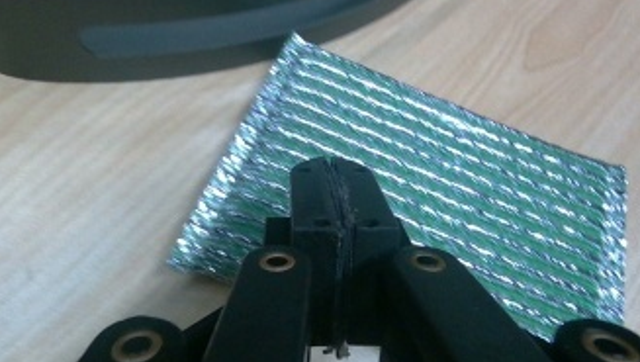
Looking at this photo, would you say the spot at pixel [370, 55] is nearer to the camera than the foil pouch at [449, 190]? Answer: No.
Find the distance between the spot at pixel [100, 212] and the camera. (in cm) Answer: 12.9 cm.
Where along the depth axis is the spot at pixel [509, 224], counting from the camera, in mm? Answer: 155 mm.
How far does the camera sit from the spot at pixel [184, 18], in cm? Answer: 13.2 cm.
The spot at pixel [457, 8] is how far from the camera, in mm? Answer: 201 mm.
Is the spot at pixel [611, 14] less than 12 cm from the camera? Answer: No.
